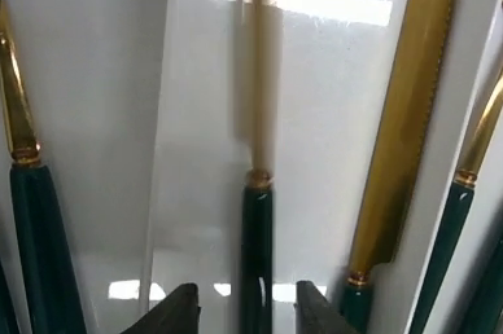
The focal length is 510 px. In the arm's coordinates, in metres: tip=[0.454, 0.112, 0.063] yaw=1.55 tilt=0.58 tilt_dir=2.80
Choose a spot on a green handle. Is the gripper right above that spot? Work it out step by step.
Green handle: pixel (257, 289)
Spot straight below the gripper: (234, 264)
Offset right in the picture ≈ 0.007 m
Offset up in the picture ≈ -0.009 m
Picture right, in the arm's axes = (cos(yaw), sin(yaw)) = (cos(1.55), sin(1.55)) = (0.021, 1.000)
Picture up, in the arm's axes = (-sin(yaw), cos(yaw)) = (-1.000, 0.021)
Move = offset right × picture right + offset up × picture up = 0.007 × (0.021, 1.000) + (-0.009) × (-1.000, 0.021) = (0.009, 0.007) m
Goal = tip + move = (0.454, 0.112) + (0.009, 0.007) = (0.463, 0.119) m
Distance to move = √(0.009² + 0.007²) = 0.011 m
Lined up (within 0.02 m)? 0.011 < 0.02, so yes
